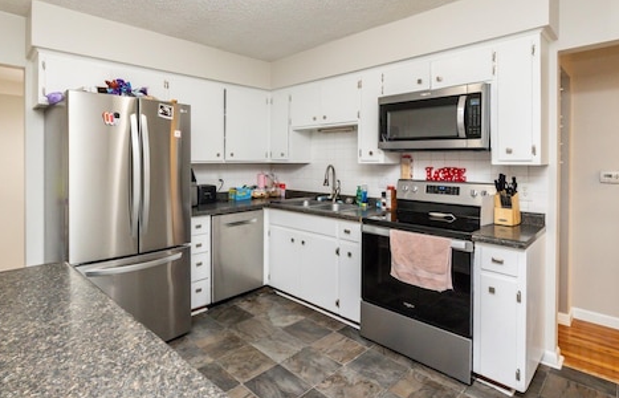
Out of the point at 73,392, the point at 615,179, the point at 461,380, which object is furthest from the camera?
the point at 615,179

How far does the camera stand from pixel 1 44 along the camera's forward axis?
2.48 meters

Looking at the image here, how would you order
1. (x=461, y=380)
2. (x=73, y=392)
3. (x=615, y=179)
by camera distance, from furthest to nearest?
(x=615, y=179) → (x=461, y=380) → (x=73, y=392)

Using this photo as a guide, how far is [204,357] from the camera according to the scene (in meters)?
2.52

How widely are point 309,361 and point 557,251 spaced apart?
1.89 m

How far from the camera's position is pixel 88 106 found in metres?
2.21

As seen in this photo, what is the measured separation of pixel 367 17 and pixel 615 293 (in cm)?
303

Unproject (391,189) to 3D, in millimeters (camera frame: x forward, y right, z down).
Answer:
(3272, 725, -101)

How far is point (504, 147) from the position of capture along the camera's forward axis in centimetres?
252

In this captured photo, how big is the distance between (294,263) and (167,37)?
7.99ft

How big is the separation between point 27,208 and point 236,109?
2.11 metres

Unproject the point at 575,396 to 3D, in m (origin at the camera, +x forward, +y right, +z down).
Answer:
(2.29, 1.55, 1.14)

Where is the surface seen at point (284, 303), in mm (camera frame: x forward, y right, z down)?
(3478, -264, 994)

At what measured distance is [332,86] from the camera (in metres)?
3.49

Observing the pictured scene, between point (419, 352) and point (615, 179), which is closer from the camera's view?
point (419, 352)

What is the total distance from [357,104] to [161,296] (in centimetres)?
234

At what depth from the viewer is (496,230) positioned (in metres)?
2.44

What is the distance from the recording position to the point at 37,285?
4.06 feet

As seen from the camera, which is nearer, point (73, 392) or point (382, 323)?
point (73, 392)

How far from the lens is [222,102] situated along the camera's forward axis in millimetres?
3621

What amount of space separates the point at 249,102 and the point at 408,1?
1.97 metres

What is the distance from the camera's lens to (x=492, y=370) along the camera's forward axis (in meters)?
2.31

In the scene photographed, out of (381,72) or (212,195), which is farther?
(212,195)
